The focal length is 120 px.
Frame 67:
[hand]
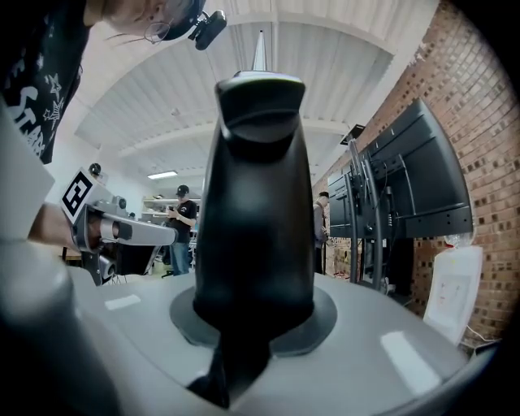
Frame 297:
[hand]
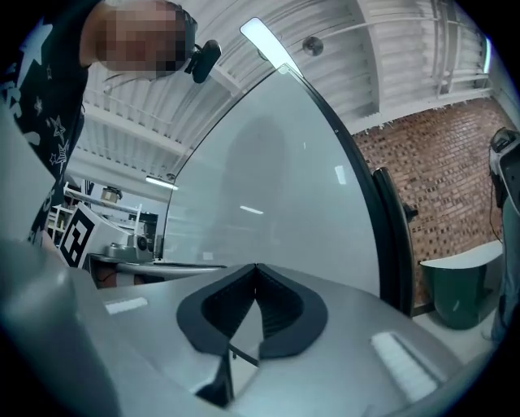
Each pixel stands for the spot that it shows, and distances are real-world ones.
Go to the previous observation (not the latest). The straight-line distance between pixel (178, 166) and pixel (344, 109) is 3.6 m.
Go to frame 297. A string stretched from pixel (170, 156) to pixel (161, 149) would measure 0.2 m.
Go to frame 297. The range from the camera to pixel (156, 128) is 1.3 m.
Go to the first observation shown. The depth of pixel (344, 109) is 1.3 m.
